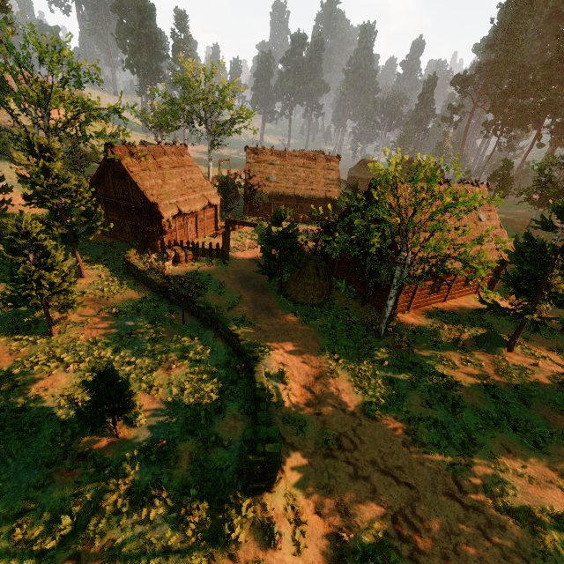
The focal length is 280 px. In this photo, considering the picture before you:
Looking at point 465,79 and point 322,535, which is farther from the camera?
point 465,79

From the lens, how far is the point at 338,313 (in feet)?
62.7

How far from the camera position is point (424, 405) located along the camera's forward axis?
12953mm

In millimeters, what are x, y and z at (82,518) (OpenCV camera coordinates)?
(-5828, 6909, 8234)

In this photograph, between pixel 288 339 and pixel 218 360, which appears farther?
pixel 288 339

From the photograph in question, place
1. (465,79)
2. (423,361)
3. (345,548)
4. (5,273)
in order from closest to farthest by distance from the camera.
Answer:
(345,548) → (423,361) → (5,273) → (465,79)

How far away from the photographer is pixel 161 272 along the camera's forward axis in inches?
805

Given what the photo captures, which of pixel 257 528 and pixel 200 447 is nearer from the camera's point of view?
pixel 257 528

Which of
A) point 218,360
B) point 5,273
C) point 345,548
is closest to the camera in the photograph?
point 345,548

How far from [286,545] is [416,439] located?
21.0 feet

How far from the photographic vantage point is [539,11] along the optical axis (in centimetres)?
6203

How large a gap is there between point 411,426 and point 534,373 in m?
8.30

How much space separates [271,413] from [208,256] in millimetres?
15702

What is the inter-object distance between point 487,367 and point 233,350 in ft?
45.4

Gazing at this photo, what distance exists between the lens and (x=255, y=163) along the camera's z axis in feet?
117

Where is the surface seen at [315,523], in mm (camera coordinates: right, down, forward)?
(1093, 7794, 9086)

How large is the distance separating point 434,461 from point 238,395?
8.20 meters

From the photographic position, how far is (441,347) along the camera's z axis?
16641 mm

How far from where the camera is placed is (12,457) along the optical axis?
962cm

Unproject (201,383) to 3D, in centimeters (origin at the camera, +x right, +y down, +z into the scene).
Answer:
(-368, 464, 1287)

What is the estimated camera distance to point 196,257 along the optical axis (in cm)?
2397

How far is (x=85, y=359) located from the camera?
1330 cm

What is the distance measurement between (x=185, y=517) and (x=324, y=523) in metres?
4.39
